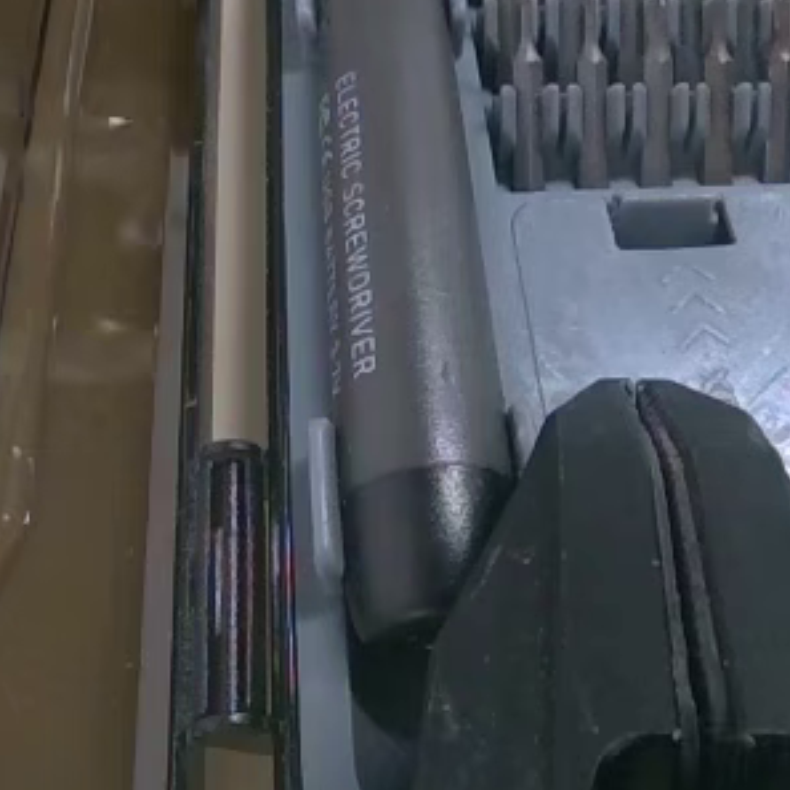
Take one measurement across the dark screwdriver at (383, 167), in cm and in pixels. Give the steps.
Real size ≈ 1.5 cm
Edges: (324, 171), (465, 162)
Apparent size = √((465 - 324)² + (171 - 162)²) = 141 px
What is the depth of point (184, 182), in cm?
13.1
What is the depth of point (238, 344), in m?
0.11
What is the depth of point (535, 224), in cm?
12.0
